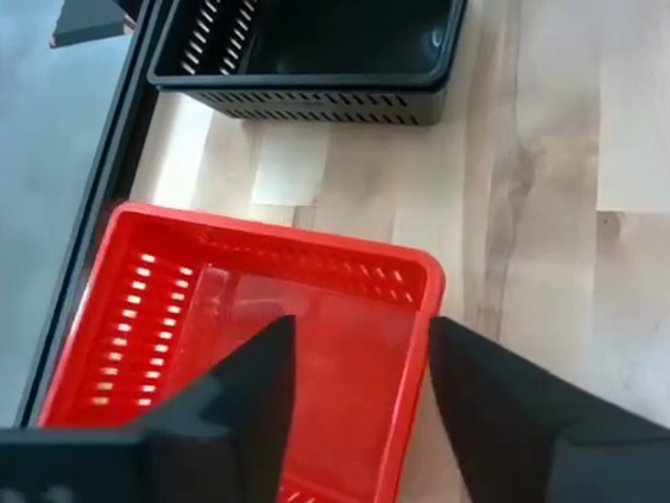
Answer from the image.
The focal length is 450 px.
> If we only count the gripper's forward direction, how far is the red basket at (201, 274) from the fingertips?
0.139 m.
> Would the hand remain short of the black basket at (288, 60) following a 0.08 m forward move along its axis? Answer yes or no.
Yes.
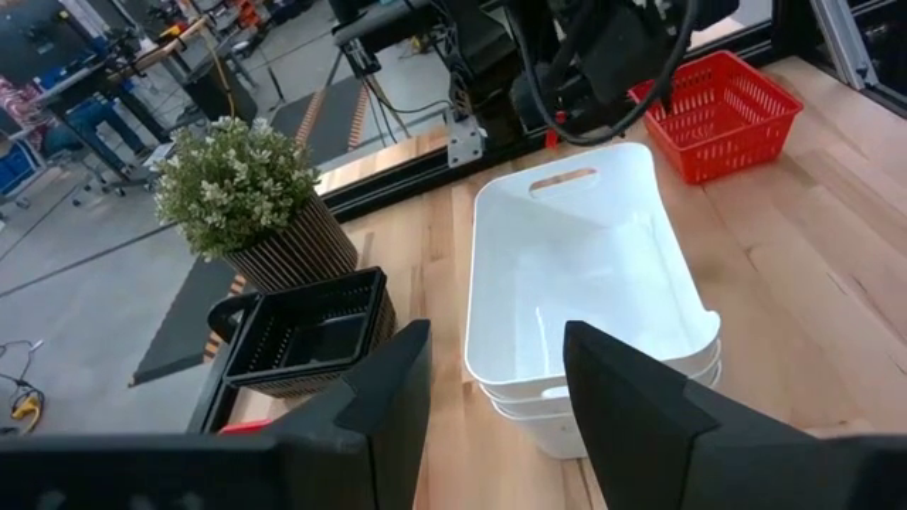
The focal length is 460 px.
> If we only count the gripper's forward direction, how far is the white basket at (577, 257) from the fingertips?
0.302 m.
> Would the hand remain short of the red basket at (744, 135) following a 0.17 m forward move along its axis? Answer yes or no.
Yes.
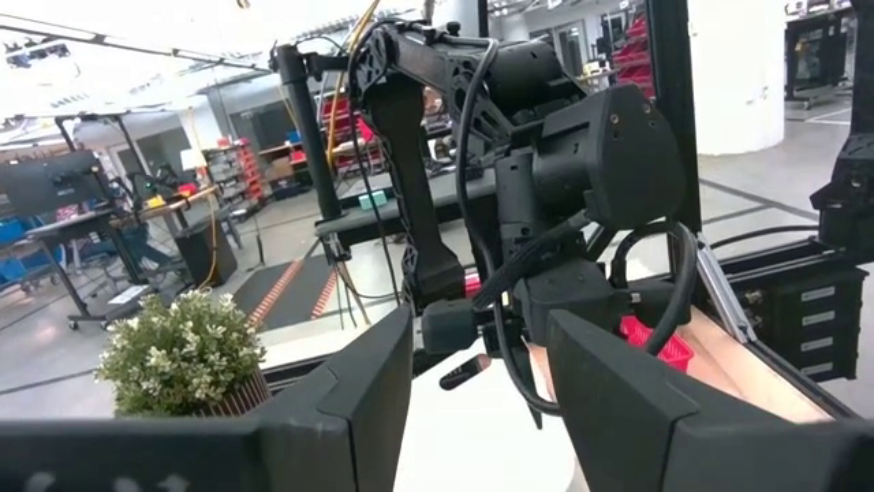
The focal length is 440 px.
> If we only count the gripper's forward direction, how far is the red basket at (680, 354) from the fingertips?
0.309 m.
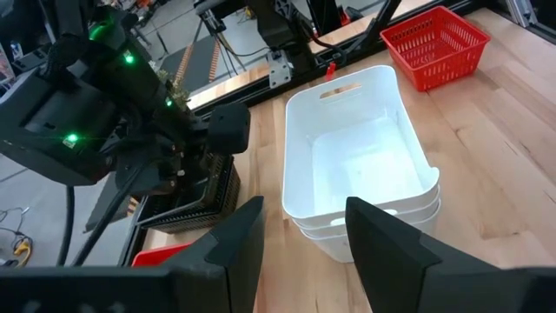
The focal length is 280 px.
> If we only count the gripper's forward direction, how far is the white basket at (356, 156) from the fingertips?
0.286 m.
